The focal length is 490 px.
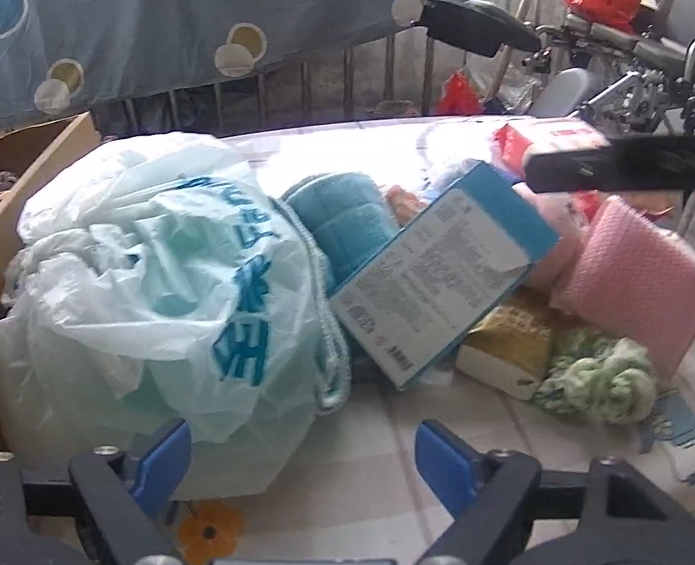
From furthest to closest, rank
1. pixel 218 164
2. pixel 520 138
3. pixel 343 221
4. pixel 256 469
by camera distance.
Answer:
1. pixel 520 138
2. pixel 343 221
3. pixel 218 164
4. pixel 256 469

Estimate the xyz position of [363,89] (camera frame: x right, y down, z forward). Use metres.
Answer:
(0.066, -0.673, 1.604)

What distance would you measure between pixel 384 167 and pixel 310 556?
392 mm

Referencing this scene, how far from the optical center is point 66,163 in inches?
13.43

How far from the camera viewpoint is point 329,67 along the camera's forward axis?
152.5cm

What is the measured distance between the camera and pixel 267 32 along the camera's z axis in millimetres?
1342

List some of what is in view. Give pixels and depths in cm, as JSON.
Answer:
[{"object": "green scrunchie", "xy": [603, 379], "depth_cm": 23.5}, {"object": "blue-and-white carton", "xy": [447, 275], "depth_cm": 28.7}, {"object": "wheelchair", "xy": [673, 60], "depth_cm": 86.9}, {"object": "pale plastic bag", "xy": [168, 312], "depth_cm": 18.8}, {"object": "rolled teal towel", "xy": [343, 215], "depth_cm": 31.8}]

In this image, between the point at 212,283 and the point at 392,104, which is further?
the point at 392,104

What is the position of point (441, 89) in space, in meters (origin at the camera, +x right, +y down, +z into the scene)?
(0.352, -0.699, 1.652)

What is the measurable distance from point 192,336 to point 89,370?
60mm

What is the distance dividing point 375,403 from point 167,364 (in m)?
0.14

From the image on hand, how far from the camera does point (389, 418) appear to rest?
0.905 feet

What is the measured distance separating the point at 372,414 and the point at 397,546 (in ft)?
0.27

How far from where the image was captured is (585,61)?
1293mm

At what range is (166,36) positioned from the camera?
125.6 centimetres

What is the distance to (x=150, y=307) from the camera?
0.19 m

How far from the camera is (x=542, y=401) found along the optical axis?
27.3 cm

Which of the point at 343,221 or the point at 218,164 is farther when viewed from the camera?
the point at 343,221
